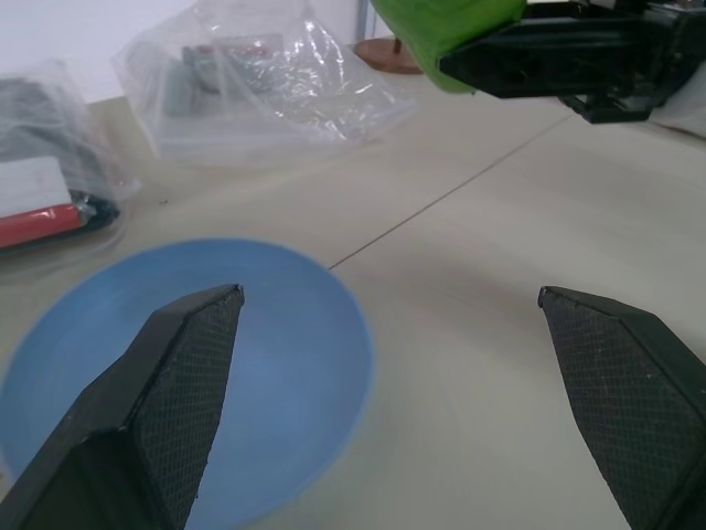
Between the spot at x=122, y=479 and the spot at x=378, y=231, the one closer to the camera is the spot at x=122, y=479.
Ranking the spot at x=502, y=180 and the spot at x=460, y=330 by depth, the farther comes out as the spot at x=502, y=180.
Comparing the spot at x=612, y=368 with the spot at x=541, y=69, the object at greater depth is the spot at x=541, y=69.
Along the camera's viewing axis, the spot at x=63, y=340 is 10.1 inches out.
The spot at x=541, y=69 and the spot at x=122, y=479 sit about 7.4 inches from each other.
